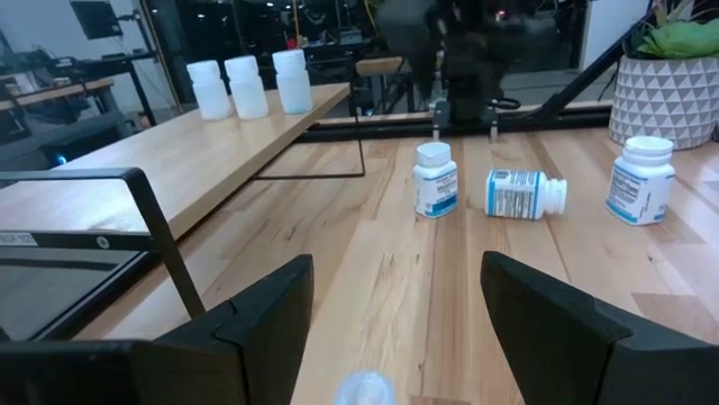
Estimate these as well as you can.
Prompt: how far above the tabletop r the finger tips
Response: roughly 6.6 inches

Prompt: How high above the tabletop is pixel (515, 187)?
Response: roughly 1.6 inches

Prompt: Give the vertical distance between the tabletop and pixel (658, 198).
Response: roughly 1.2 inches

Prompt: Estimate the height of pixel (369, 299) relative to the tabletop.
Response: roughly 0.0 inches

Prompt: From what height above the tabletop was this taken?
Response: roughly 9.4 inches

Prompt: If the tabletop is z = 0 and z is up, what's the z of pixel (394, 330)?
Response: roughly 0.0 inches

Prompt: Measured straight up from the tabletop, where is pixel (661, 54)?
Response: roughly 5.1 inches

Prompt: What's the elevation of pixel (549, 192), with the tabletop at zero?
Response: roughly 1.4 inches

